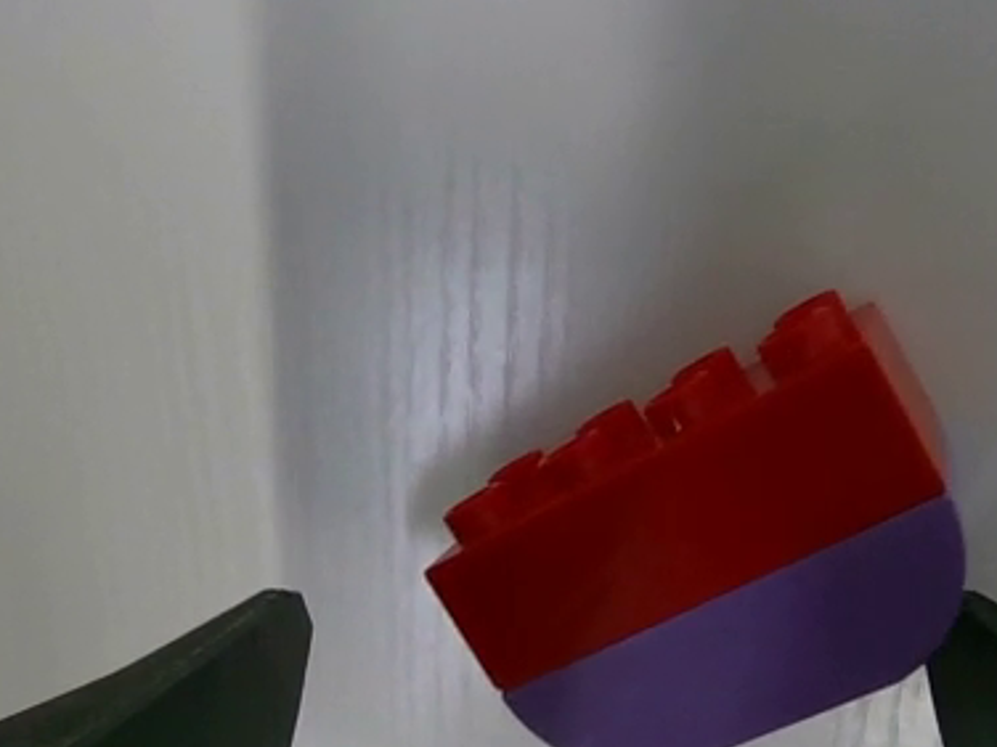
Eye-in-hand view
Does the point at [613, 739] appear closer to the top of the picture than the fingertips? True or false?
false

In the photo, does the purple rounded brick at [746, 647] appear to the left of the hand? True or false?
false

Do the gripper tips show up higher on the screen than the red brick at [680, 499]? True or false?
false

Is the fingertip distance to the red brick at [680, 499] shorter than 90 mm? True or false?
true

